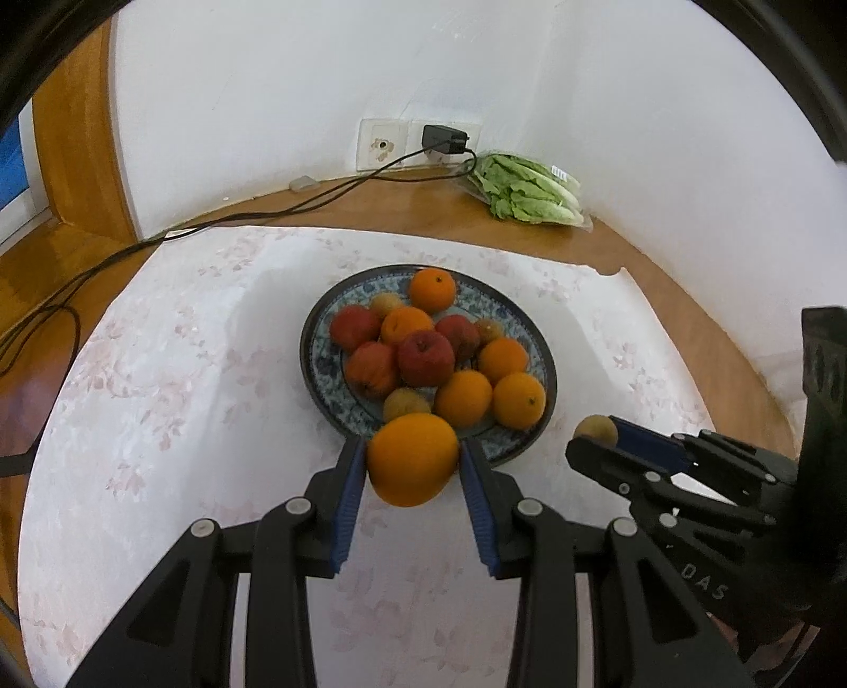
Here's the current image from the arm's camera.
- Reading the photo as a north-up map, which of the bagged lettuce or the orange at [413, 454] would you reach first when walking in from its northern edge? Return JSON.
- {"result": "the bagged lettuce"}
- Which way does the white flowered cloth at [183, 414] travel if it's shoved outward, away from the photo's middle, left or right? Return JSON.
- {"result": "left"}
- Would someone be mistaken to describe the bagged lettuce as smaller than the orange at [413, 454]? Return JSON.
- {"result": "yes"}
